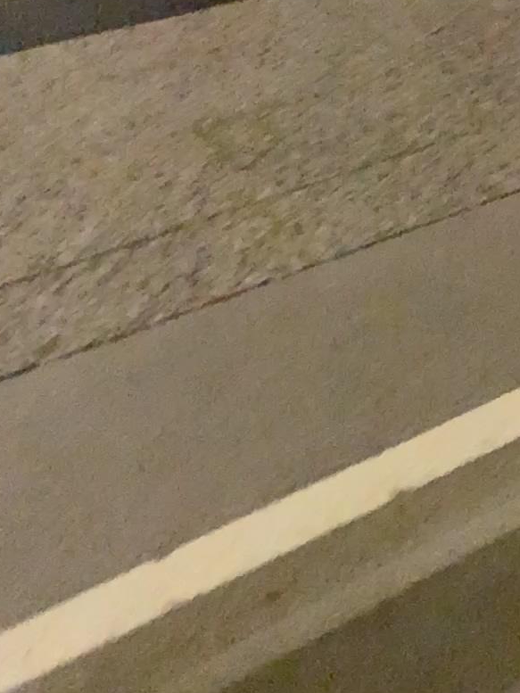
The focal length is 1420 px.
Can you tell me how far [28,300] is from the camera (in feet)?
4.74

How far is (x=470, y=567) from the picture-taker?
1354mm

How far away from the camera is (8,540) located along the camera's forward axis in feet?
3.76

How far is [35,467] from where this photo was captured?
1223mm

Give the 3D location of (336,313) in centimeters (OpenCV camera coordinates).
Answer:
(8, -3, 143)

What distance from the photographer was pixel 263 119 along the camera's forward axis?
5.90 feet

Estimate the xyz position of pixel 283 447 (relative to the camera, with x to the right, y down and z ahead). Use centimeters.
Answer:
(2, 9, 124)

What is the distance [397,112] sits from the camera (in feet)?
5.96

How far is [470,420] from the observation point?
49.6 inches

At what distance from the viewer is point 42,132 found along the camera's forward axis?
1758 mm

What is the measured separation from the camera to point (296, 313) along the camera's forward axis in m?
1.43
